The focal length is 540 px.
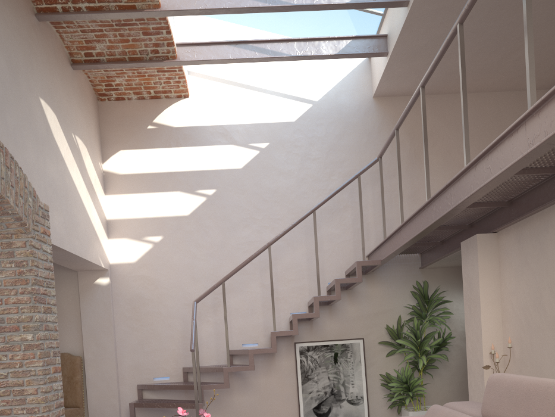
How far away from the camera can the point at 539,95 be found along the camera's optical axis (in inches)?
301

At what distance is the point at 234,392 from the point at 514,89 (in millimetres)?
5349

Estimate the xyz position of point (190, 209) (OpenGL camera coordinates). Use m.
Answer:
(-1.11, -0.03, -7.20)

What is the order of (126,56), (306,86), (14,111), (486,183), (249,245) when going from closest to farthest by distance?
(486,183), (14,111), (126,56), (249,245), (306,86)

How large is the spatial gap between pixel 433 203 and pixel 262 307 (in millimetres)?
3184

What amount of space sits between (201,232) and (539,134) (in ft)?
16.3

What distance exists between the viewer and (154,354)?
6.74m

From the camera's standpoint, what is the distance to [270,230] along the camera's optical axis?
23.5 ft

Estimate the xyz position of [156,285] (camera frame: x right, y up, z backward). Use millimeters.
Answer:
(-1559, -967, -6957)

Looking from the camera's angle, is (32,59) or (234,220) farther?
(234,220)

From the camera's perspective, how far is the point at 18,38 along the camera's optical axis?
5.22m

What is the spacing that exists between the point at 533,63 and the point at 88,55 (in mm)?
4990

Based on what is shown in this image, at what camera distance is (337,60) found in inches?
303

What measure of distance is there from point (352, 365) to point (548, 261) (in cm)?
329

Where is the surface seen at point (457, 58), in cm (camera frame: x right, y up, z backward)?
(204, 163, -674)

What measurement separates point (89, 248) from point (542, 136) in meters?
4.97

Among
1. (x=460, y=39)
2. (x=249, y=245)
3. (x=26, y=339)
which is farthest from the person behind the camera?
(x=249, y=245)

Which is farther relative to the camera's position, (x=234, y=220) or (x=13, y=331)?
(x=234, y=220)

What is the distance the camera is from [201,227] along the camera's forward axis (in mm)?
7149

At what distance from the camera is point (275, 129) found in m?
7.47

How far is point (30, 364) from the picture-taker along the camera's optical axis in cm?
447

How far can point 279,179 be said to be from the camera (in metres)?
7.32

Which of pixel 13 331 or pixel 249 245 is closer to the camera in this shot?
pixel 13 331
